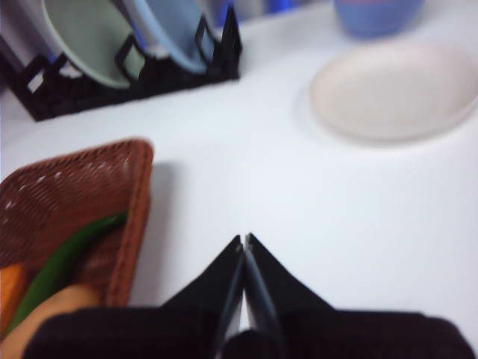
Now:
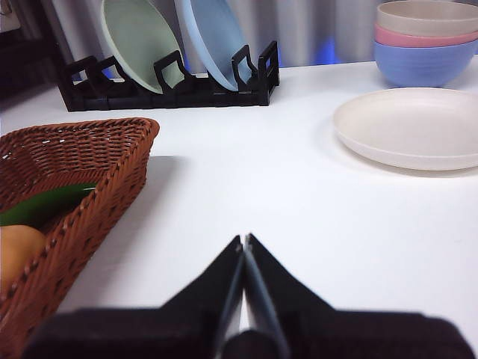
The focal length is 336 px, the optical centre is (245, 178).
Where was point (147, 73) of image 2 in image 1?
[107, 68]
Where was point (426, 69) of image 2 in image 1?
[386, 18]
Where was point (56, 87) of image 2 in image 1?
[8, 91]
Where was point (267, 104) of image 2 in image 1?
[238, 77]
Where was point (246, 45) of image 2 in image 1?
[203, 15]
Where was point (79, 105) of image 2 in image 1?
[45, 113]
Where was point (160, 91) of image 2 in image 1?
[127, 86]
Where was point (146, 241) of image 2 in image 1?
[176, 258]
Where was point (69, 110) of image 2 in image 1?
[36, 120]
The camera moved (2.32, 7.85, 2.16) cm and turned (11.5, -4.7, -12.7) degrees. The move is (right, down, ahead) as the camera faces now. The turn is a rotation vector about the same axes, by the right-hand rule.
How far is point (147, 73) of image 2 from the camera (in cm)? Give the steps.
In image 1: (107, 68)
Lens distortion: small
Without the rotation = (107, 68) rotated by (-11.5, 4.7, 12.7) degrees = (162, 118)
Disparity in y = 118 - 73 = 45 px
Pixels from centre = 118 - 178 = -60 px
Depth = (focal length × move down - pixels from centre × move ahead) / disparity = (336 × 7.85 - (-60) × 2.16) / 45 = (2637.6 - (-129.6)) / 45 = 2767.2 / 45 = 61.5 cm
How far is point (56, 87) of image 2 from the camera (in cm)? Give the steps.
In image 1: (8, 91)
Lens distortion: small
Without the rotation = (8, 91) rotated by (-11.5, 4.7, 12.7) degrees = (71, 120)
Disparity in y = 120 - 87 = 33 px
Pixels from centre = 120 - 178 = -58 px
Depth = (focal length × move down - pixels from centre × move ahead) / disparity = (336 × 7.85 - (-58) × 2.16) / 33 = (2637.6 - (-125.28)) / 33 = 2762.88 / 33 = 83.7 cm
